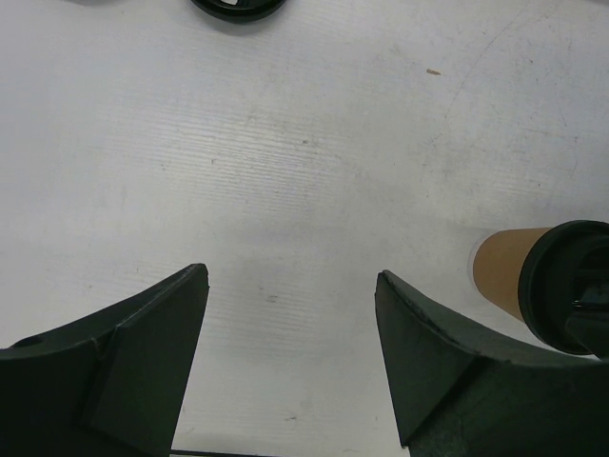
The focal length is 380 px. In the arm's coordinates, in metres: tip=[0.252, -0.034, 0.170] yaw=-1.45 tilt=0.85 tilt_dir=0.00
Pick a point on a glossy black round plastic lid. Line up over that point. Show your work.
Glossy black round plastic lid: pixel (242, 14)
Spot straight below the gripper: (272, 244)
Error right in the image ≈ -0.025 m
Error up in the image ≈ 0.169 m
Image right, in the arm's axes = (cos(yaw), sin(yaw)) = (cos(-1.45), sin(-1.45)) = (0.121, -0.993)
Image up, in the arm's axes = (-sin(yaw), cos(yaw)) = (0.993, 0.121)
Move = error right * image right + error up * image up = -0.025 * (0.121, -0.993) + 0.169 * (0.993, 0.121) = (0.165, 0.045) m
Target = tip + move = (0.252, -0.034) + (0.165, 0.045) = (0.417, 0.011) m
Distance to move = sqrt(0.165^2 + 0.045^2) = 0.171 m
Lined up before the move (within 0.02 m)? 0.171 >= 0.02, so no
